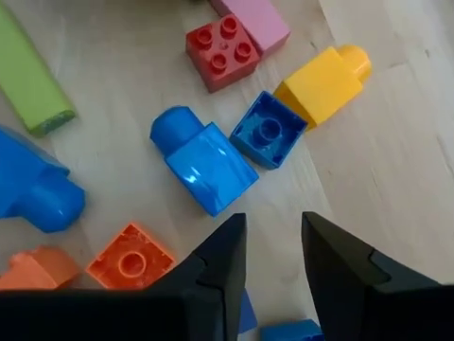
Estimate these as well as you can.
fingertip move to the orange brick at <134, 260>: left 0.064 meters, down 0.039 meters and forward 0.031 meters
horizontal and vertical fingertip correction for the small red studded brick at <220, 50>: left 0.023 meters and up 0.059 meters
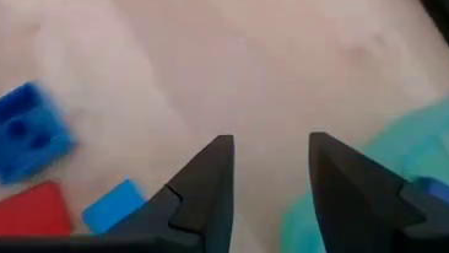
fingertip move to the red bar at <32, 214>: left 0.094 meters, down 0.056 meters and forward 0.042 meters
